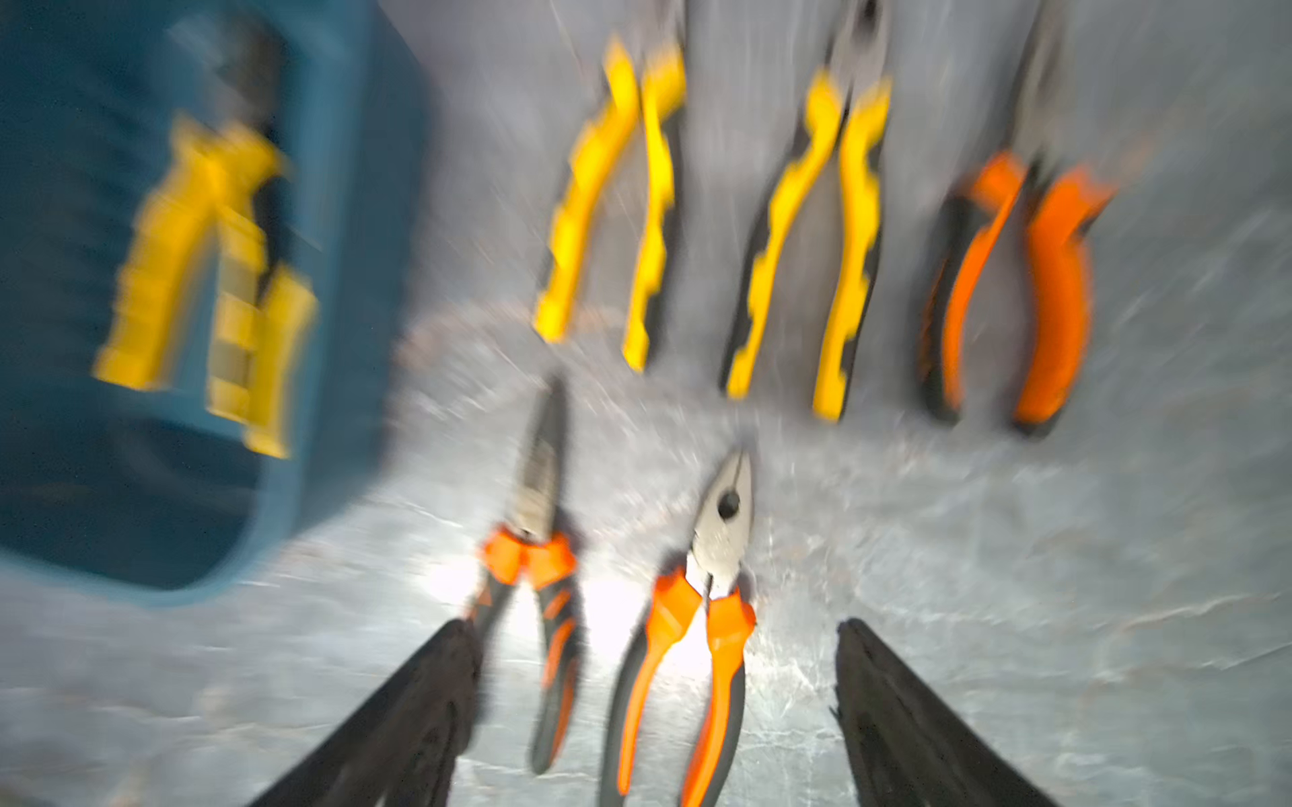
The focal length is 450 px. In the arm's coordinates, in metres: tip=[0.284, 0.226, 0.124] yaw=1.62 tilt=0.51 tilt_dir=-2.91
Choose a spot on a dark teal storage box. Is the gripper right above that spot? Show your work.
Dark teal storage box: pixel (141, 506)
Going straight down, the gripper lands at: (677, 521)
Gap right in the image ≈ -0.244 m
Gap up in the image ≈ 0.004 m
Image right, in the arm's axes = (cos(yaw), sin(yaw)) = (cos(1.62), sin(1.62)) = (-0.049, 0.999)
Image up, in the arm's axes = (-sin(yaw), cos(yaw)) = (-0.999, -0.049)
Move = gap right · image right + gap up · image up = -0.244 · (-0.049, 0.999) + 0.004 · (-0.999, -0.049) = (0.008, -0.244) m
Target = tip + move = (0.284, 0.226) + (0.008, -0.244) = (0.292, -0.018) m
Length of the move = √(0.008² + (-0.244)²) = 0.244 m
Lined up (within 0.02 m)? 0.244 ≥ 0.02, so no
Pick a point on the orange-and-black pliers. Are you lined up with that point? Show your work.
Orange-and-black pliers: pixel (1070, 197)
Going straight down, the gripper lands at: (677, 521)
Gap right in the image ≈ 0.150 m
Gap up in the image ≈ 0.125 m
Image right, in the arm's axes = (cos(yaw), sin(yaw)) = (cos(1.62), sin(1.62)) = (-0.049, 0.999)
Image up, in the arm's axes = (-sin(yaw), cos(yaw)) = (-0.999, -0.049)
Move = gap right · image right + gap up · image up = 0.150 · (-0.049, 0.999) + 0.125 · (-0.999, -0.049) = (-0.132, 0.144) m
Target = tip + move = (0.284, 0.226) + (-0.132, 0.144) = (0.152, 0.370) m
Length of the move = √((-0.132)² + 0.144²) = 0.195 m
Lined up (within 0.02 m)? 0.195 ≥ 0.02, so no
